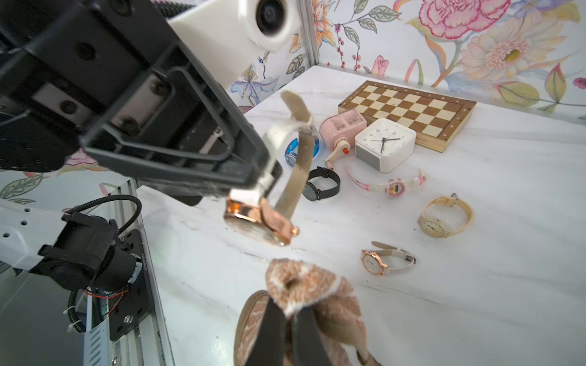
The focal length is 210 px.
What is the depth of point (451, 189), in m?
0.334
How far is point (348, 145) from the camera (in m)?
0.415
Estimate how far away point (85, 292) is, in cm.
34.1
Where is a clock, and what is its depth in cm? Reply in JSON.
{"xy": [385, 141], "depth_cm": 38.9}
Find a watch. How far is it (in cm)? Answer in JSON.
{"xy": [436, 229], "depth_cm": 29.5}
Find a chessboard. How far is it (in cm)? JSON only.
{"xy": [436, 115], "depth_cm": 40.4}
